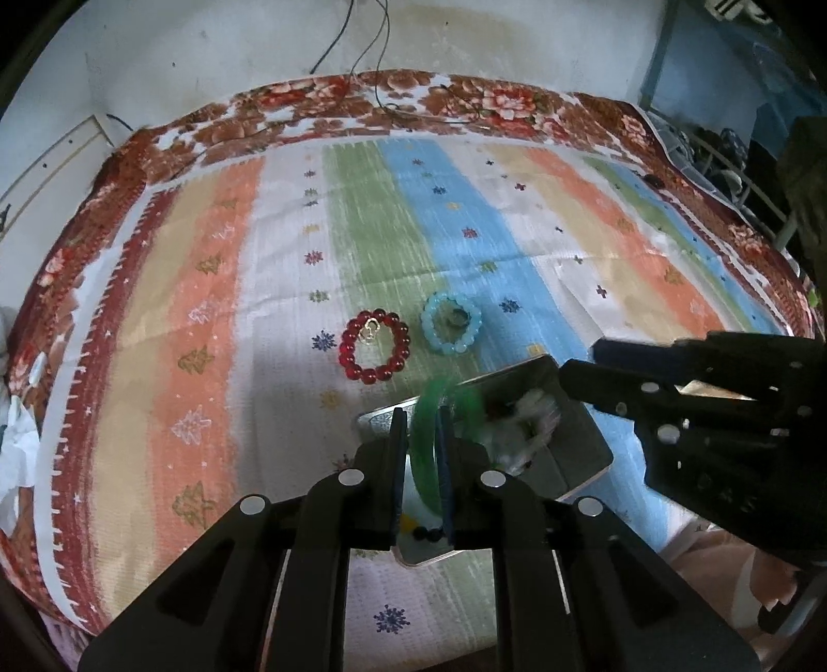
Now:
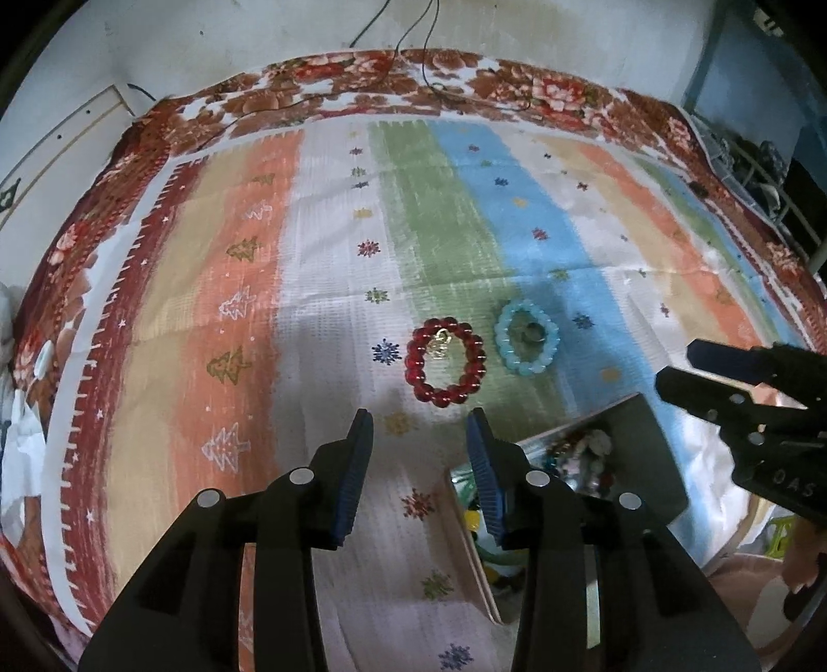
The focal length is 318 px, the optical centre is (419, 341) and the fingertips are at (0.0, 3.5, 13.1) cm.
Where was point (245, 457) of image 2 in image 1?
[206, 432]
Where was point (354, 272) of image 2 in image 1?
[301, 277]
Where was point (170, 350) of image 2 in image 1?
[148, 352]
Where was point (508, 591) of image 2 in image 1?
[426, 542]
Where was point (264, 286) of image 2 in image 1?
[226, 294]
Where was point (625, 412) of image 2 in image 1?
[538, 375]
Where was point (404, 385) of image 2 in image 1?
[337, 367]
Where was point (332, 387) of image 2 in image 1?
[277, 372]
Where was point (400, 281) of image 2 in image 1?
[339, 283]
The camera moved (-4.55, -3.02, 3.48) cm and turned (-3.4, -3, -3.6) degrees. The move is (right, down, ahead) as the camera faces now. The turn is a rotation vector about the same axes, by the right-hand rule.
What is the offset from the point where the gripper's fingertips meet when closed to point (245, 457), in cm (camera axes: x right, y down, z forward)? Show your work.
In image 1: (206, 432)
Lens distortion: noticeable, but triangulation still works here
Without the rotation = (206, 432) rotated by (3.4, 3, 3.6) degrees = (228, 397)
Disparity in y = 397 - 457 = -60 px
Pixels from centre = 397 - 341 = 56 px
Depth = (focal length * move down - pixels from centre * move ahead) / disparity = (318 * (-3.02) - 56 * 3.48) / (-60) = (-960.36 - 194.88) / (-60) = -1155.24 / (-60) = 19.3 cm
Right of the camera ≈ -12.5 cm
Down from the camera ≈ 8.3 cm
Offset = (right, down, depth) - fingertips = (-12.5, 8.3, 19.3) - (0.0, 3.5, 13.1) = (-12.5, 4.8, 6.2) cm
Would closing now pinch that exact spot? no
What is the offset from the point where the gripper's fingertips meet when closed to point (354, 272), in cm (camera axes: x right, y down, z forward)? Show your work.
In image 1: (301, 277)
Lens distortion: too large to triangulate
Depth ≈ 28.7 cm
Right of the camera ≈ -6.0 cm
Down from the camera ≈ -6.4 cm
Offset = (right, down, depth) - fingertips = (-6.0, -6.4, 28.7) - (0.0, 3.5, 13.1) = (-6.0, -9.9, 15.6) cm
Would closing now pinch that exact spot? no
